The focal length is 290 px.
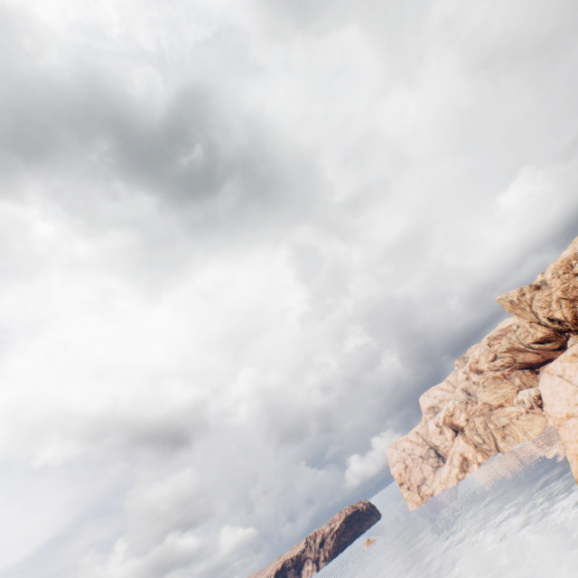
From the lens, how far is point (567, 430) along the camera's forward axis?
38656 millimetres

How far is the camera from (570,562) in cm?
4000

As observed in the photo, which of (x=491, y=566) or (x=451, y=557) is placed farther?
(x=451, y=557)

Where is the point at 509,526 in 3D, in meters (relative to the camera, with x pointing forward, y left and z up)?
(60.56, -46.27, -49.87)

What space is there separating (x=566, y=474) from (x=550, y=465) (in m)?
14.0

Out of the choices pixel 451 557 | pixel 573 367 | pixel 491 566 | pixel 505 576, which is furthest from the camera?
pixel 451 557

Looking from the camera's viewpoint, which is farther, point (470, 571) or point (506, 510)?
point (506, 510)

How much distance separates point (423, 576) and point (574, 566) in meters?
40.7

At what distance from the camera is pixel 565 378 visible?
130 feet

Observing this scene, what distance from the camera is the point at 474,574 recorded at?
5294 centimetres

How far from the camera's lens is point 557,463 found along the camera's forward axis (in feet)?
244

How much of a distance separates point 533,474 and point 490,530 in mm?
25494

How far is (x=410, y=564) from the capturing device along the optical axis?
78.5 metres

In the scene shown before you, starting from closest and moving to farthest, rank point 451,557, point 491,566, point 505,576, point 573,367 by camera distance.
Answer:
point 573,367, point 505,576, point 491,566, point 451,557

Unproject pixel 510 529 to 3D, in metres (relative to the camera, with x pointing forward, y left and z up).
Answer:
(59.28, -45.48, -49.37)

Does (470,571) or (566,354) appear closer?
(566,354)

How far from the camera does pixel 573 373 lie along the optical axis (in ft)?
127

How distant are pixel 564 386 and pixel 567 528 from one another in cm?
2800

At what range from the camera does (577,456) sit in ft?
121

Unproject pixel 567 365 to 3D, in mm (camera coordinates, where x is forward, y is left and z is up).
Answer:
(39656, -38231, -10472)

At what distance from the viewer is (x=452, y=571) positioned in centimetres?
5938

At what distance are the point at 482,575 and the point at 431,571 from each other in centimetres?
2070

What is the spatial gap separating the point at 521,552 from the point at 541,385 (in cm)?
3172
